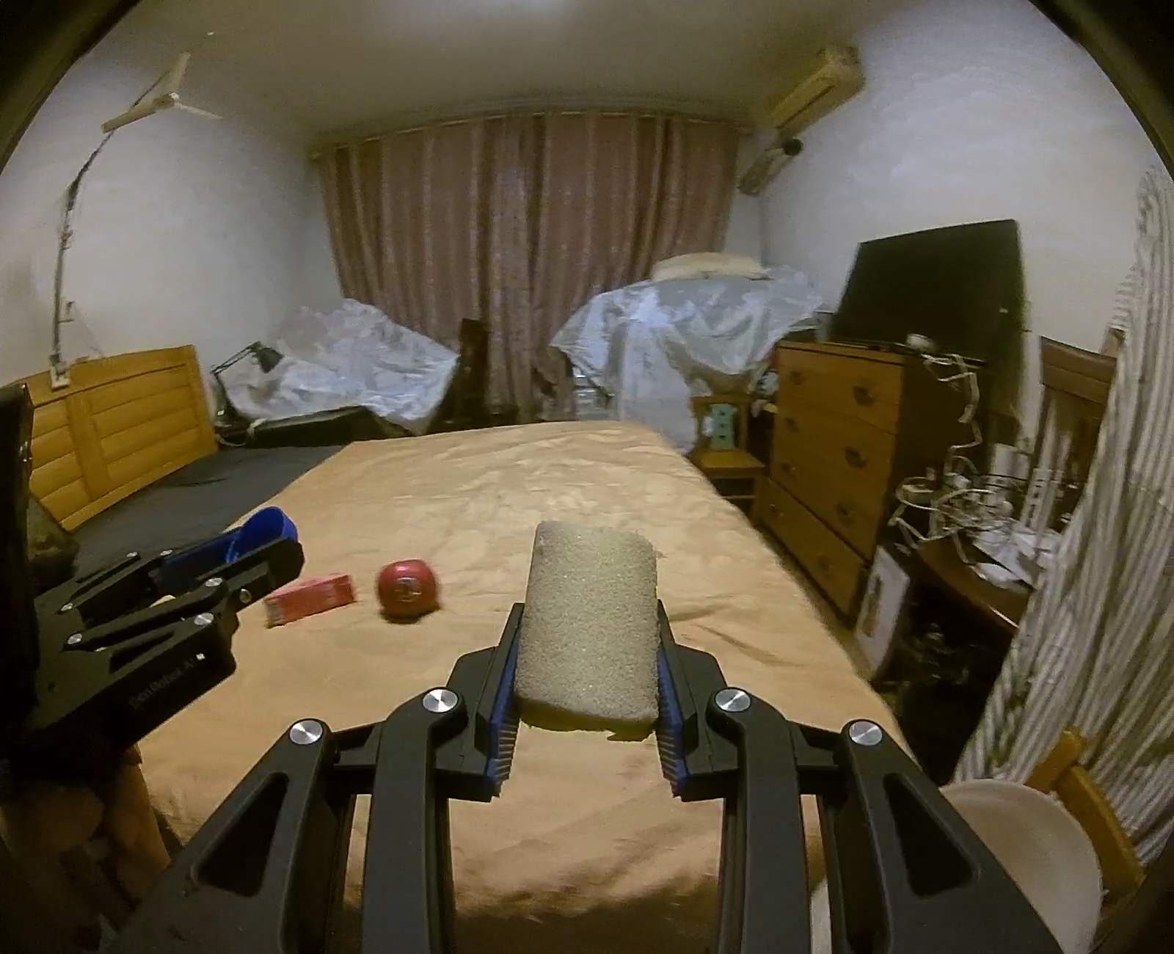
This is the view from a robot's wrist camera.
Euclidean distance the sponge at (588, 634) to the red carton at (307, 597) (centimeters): 54.6
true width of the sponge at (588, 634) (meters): 0.032
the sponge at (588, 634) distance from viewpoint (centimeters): 9.9
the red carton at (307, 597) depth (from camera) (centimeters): 49.2
